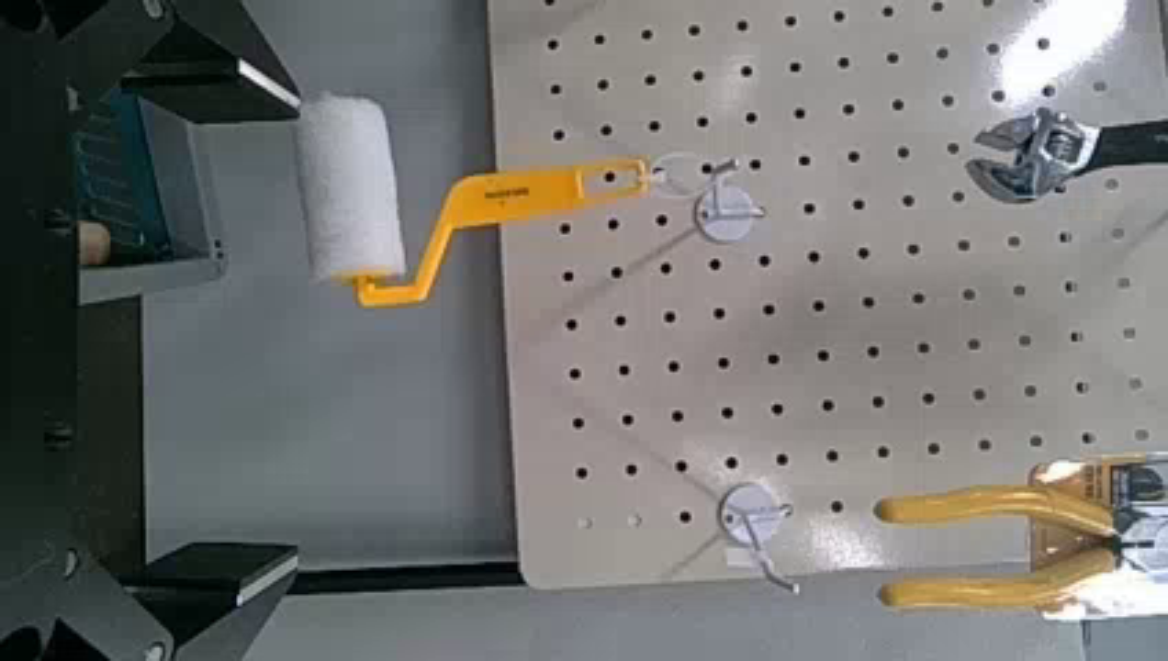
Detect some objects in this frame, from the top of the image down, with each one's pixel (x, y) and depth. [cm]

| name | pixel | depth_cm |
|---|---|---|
| yellow paint roller | [345, 158] | 25.2 |
| white wall hook | [723, 213] | 35.0 |
| white pegboard | [891, 326] | 34.3 |
| white wall hook | [750, 516] | 33.8 |
| yellow handled pliers | [1119, 535] | 25.2 |

